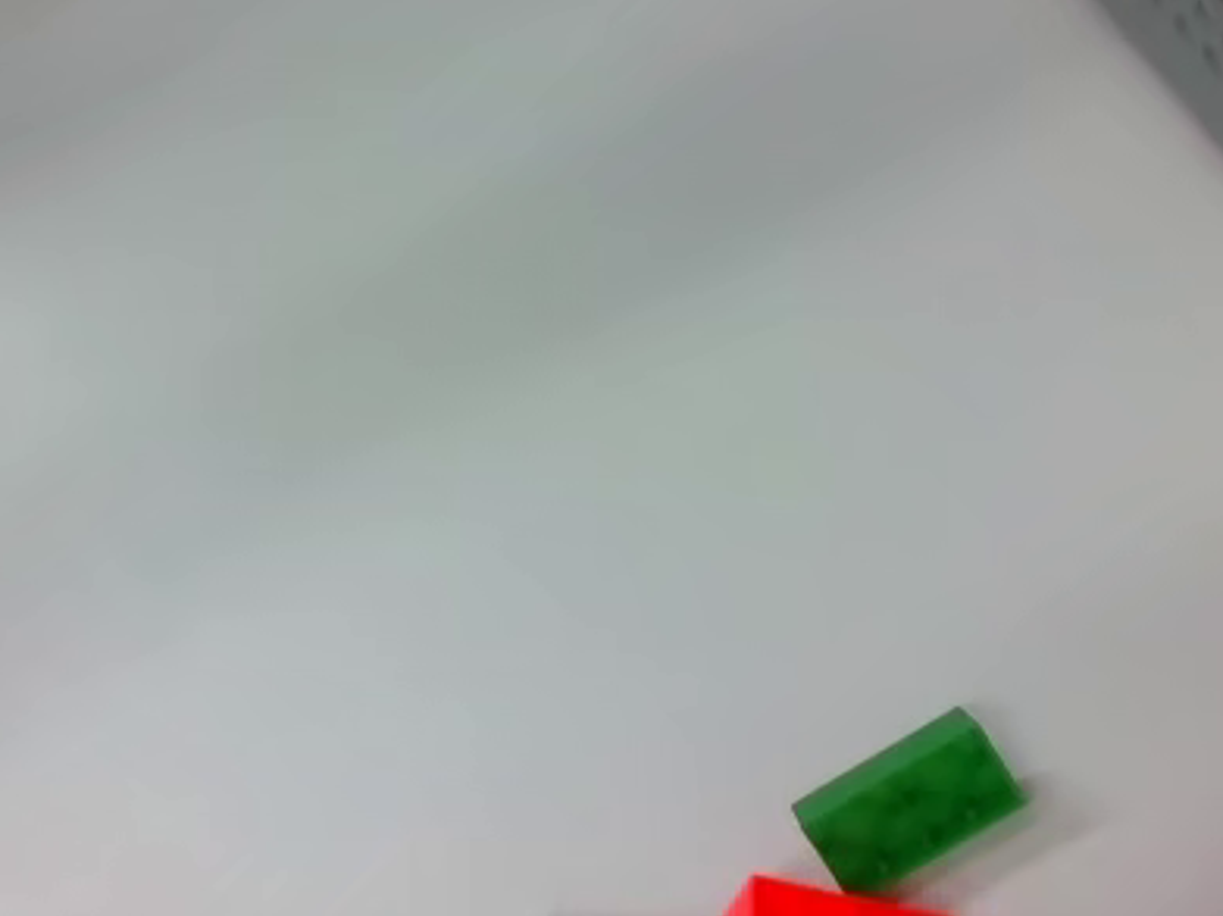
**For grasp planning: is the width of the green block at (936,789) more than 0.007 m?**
Yes.

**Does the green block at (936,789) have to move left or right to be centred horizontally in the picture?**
left

